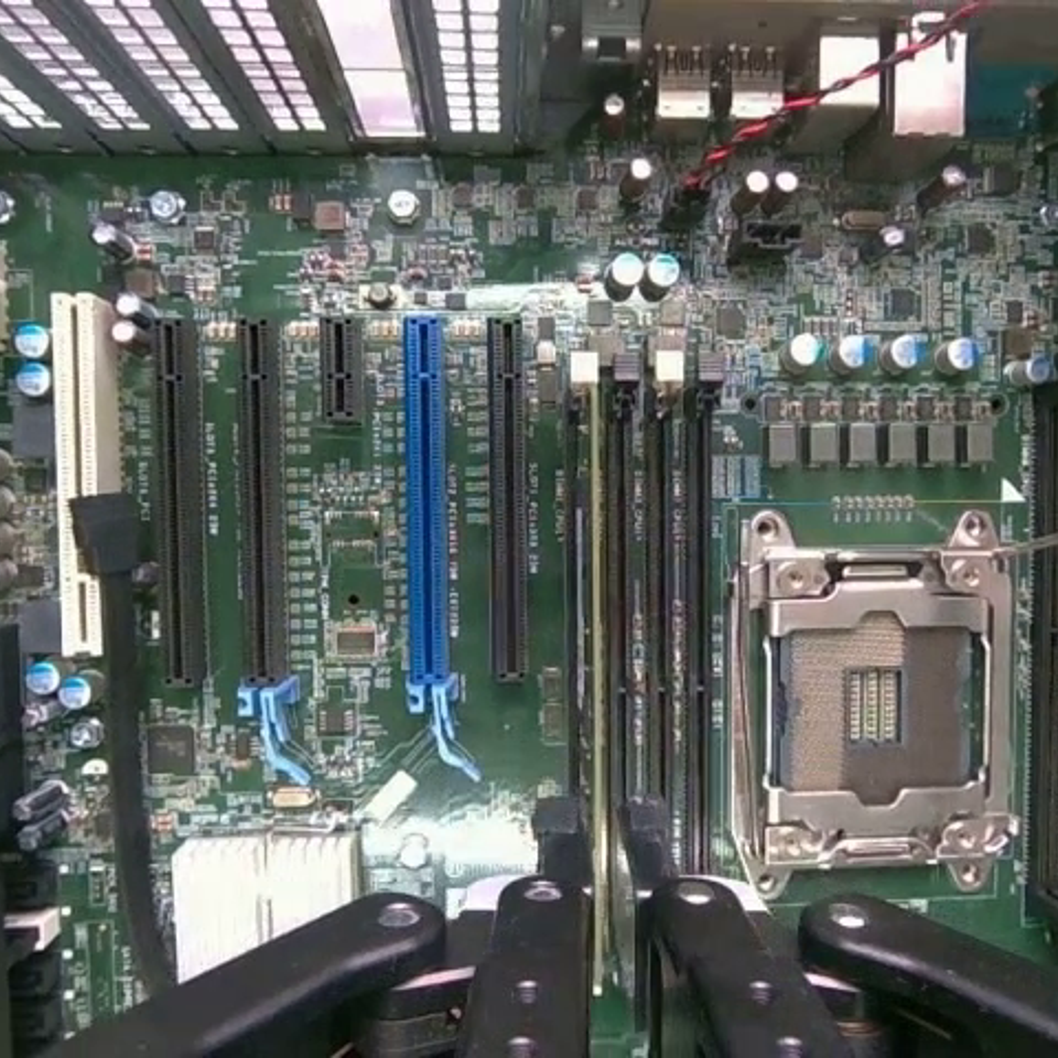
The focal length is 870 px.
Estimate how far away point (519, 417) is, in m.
0.22
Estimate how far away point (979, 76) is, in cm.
21.2
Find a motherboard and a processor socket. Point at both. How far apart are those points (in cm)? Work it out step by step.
Motherboard: at (547, 483), depth ~ 22.2 cm
Processor socket: at (871, 655), depth ~ 22.6 cm
Difference across the image ~ 9.6 cm
Depth difference = 22.6 - 22.2 = 0.4 cm
Distance = sqrt(difference across the image**2 + depth difference**2) = sqrt(9.6**2 + 0.4**2) = 9.6 cm
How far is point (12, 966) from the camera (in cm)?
20.8
